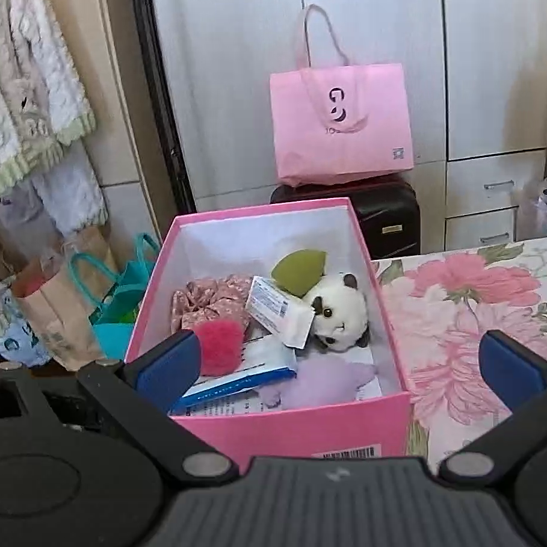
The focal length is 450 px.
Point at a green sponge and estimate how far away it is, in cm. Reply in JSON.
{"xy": [298, 270], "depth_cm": 42.8}
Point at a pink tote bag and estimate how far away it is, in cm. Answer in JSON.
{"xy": [340, 123], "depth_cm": 100.2}
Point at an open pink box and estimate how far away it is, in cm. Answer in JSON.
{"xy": [271, 437], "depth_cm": 27.2}
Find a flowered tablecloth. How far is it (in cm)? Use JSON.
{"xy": [481, 316], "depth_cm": 47.6}
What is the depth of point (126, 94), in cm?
111.7
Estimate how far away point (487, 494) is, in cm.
5.2
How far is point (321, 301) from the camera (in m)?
0.41
